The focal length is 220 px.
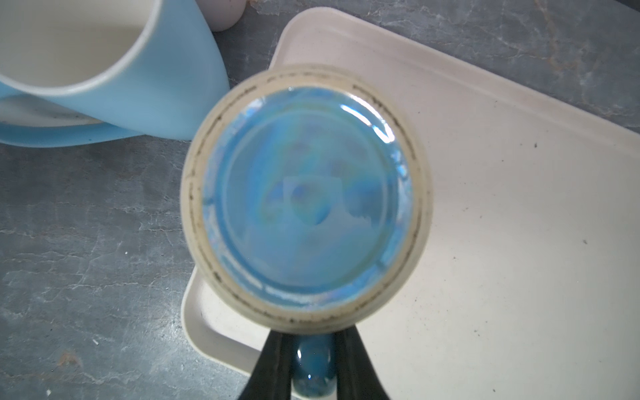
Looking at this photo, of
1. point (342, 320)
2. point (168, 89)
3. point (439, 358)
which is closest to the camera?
point (342, 320)

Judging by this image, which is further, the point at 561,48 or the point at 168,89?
the point at 561,48

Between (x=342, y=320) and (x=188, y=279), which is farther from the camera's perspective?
(x=188, y=279)

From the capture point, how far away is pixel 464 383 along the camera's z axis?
179mm

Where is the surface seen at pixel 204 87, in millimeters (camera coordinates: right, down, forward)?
(-63, -60, 130)

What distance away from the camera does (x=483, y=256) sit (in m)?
0.181

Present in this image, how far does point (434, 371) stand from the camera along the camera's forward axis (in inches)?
7.06

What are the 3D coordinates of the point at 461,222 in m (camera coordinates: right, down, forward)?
(0.121, 0.018, 0.182)

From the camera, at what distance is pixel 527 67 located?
0.188 m

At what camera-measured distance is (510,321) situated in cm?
18.0

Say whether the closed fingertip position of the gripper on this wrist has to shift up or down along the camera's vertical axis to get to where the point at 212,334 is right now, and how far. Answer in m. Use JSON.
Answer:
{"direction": "down", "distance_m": 0.051}

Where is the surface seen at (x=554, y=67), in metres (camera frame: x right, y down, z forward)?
(0.203, -0.103, 0.188)

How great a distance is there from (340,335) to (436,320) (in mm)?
150

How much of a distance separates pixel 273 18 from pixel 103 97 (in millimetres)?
152

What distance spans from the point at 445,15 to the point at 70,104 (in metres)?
0.256

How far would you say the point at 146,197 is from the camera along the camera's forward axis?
18.5 centimetres

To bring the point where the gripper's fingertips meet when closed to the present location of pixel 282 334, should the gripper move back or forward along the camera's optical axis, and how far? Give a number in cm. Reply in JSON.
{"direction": "back", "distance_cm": 2.4}

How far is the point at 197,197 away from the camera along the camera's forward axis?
0.232 feet

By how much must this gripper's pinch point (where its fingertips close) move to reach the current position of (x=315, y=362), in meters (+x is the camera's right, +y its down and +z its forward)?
(0.002, -0.005, -0.028)

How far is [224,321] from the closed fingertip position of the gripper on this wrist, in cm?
11.9

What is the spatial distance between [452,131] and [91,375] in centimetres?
34.9

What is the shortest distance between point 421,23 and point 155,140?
0.794 feet

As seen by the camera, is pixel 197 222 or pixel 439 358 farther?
pixel 439 358

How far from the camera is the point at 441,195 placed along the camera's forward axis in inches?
7.18

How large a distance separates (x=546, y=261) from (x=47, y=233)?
1.345ft

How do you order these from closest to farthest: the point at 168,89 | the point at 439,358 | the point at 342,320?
the point at 342,320 < the point at 168,89 < the point at 439,358

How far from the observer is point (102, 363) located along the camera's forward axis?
182mm
